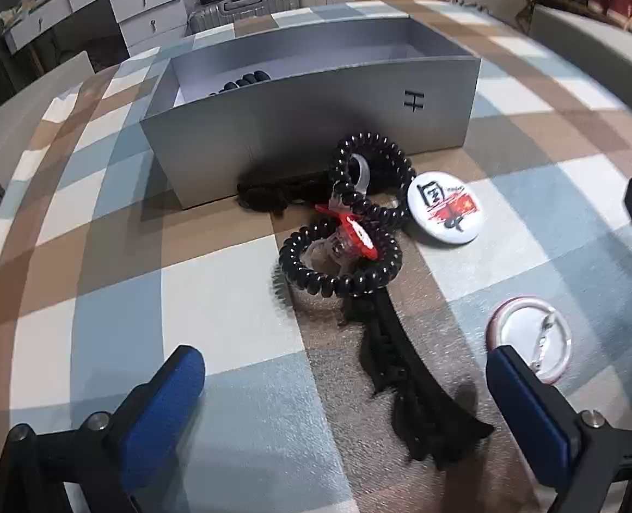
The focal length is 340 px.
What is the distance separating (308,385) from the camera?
12.3 cm

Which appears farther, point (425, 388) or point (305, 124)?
point (305, 124)

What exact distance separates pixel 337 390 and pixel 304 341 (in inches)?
0.97

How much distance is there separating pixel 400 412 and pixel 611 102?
1.305 ft

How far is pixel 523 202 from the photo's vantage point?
0.16 meters

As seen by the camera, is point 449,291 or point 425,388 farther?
point 449,291

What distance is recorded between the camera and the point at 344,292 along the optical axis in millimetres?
127

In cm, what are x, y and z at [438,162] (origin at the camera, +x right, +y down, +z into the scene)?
(7.3, -5.7, 18.7)

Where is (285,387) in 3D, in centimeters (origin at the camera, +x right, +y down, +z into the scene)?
(-1.2, 5.1, 12.3)

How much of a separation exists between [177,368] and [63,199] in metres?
0.22

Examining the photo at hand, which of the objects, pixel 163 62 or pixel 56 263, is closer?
pixel 56 263

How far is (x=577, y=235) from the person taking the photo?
14.6 cm

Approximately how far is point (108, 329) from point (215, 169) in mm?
102

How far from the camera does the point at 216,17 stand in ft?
3.52

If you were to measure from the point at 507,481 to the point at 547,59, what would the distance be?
0.45m

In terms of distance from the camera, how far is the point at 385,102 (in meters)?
0.16

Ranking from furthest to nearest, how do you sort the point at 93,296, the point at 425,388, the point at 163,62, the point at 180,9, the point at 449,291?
the point at 180,9 > the point at 163,62 > the point at 93,296 > the point at 449,291 > the point at 425,388

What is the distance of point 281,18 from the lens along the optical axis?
1.378ft

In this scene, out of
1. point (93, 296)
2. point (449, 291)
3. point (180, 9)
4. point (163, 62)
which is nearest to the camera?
point (449, 291)

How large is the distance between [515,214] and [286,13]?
48.8 centimetres

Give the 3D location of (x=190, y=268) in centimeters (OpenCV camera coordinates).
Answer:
(-6.4, 0.6, 16.2)

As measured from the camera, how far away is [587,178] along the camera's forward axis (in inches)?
6.68

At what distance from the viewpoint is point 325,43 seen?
0.21 m
